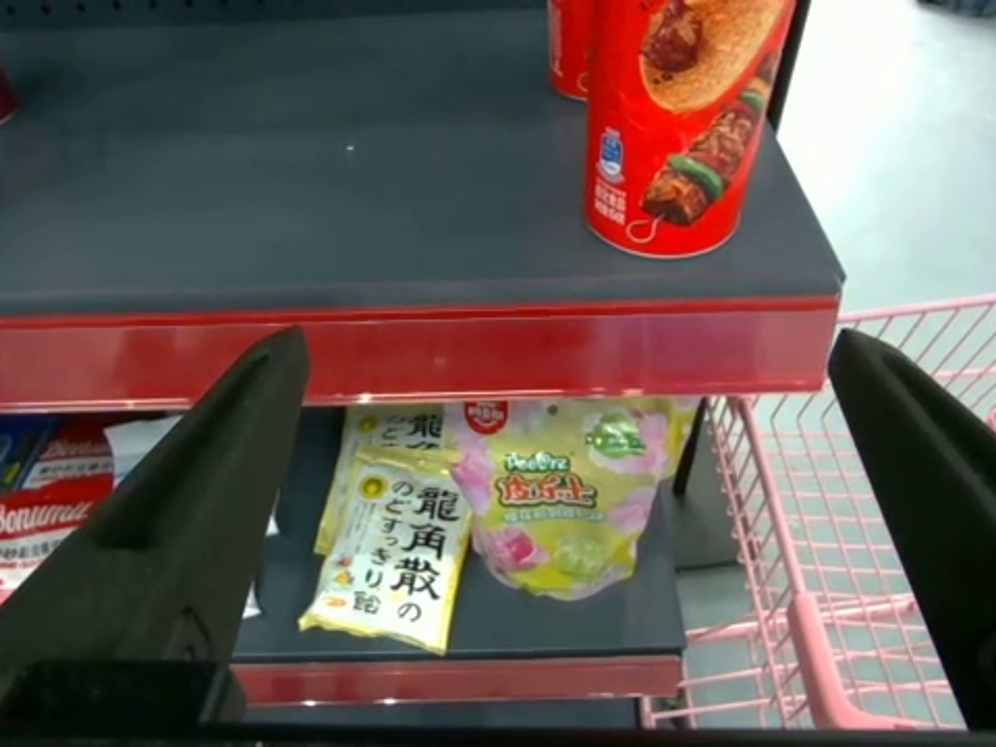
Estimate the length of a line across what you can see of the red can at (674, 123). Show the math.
Physical span: about 6.4 cm
Edges: (588, 114), (761, 133)
Apparent span = sqrt((761 - 588)^2 + (133 - 114)^2) = 174 px
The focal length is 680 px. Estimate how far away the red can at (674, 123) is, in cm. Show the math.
Depth = focal length * physical span / apparent span = 680 * 6.4 / 174 = 25.0 cm
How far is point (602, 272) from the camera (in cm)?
27.2
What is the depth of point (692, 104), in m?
0.232
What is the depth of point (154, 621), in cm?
7.2
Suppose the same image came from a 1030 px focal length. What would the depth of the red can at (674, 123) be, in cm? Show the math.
Depth = focal length * physical span / apparent span = 1030 * 6.4 / 174 = 37.9 cm
